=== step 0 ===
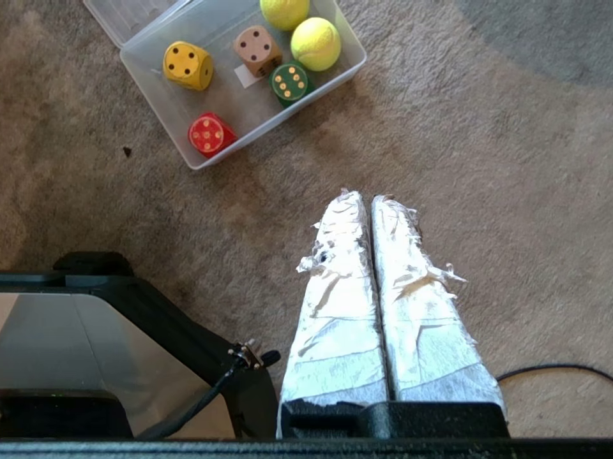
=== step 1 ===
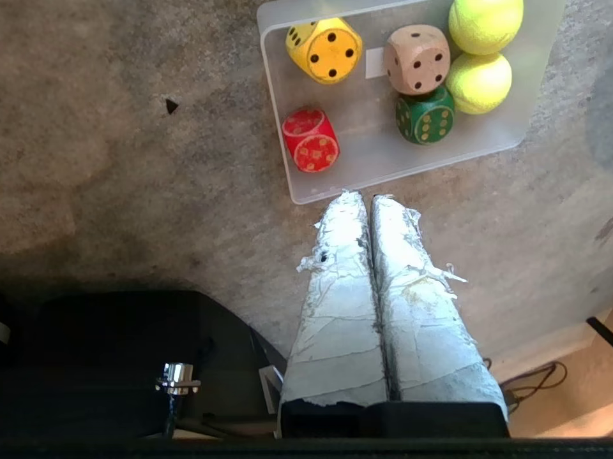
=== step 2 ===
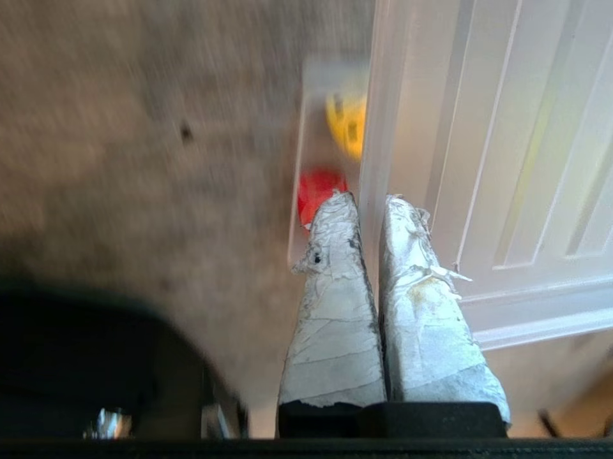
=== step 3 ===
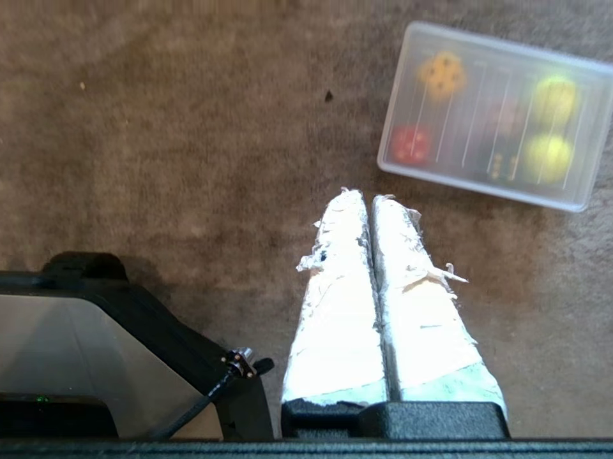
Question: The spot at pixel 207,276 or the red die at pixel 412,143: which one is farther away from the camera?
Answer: spot at pixel 207,276

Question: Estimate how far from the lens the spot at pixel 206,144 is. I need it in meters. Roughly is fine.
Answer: 0.61

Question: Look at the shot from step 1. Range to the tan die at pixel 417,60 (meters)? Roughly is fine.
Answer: 0.37

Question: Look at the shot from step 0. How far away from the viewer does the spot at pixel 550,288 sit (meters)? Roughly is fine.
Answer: 0.60

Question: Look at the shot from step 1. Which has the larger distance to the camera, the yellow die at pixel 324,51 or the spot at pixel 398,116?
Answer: spot at pixel 398,116

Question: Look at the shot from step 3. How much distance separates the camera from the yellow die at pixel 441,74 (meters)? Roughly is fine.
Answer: 0.51

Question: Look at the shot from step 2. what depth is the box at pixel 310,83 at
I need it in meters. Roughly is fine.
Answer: 0.34

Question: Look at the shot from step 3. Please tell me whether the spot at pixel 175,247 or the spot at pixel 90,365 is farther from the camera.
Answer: spot at pixel 175,247

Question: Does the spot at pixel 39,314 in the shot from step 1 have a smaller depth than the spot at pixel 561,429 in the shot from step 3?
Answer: yes

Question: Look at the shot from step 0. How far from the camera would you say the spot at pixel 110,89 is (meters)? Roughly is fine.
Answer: 0.62

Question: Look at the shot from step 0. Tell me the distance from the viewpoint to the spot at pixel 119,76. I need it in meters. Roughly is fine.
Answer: 0.61

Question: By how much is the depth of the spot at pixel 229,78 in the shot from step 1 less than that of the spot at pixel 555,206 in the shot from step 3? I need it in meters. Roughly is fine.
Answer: 0.10

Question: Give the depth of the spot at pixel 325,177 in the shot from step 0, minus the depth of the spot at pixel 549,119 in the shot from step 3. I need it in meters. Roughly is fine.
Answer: 0.10

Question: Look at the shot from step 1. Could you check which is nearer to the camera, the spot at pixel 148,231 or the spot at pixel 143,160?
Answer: spot at pixel 143,160

